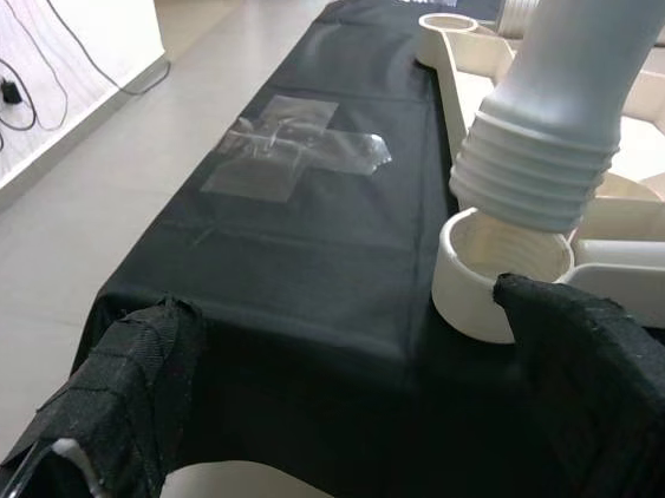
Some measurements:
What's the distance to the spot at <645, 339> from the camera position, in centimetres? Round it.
Estimated at 7 cm.
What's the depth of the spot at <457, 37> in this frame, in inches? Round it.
The depth is 16 in.
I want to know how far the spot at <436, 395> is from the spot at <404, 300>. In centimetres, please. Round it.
Straight line: 4 cm.
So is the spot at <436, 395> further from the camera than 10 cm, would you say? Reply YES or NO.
YES.
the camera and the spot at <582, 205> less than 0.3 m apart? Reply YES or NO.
YES.
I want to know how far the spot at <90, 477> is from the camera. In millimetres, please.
Roughly 58 mm.
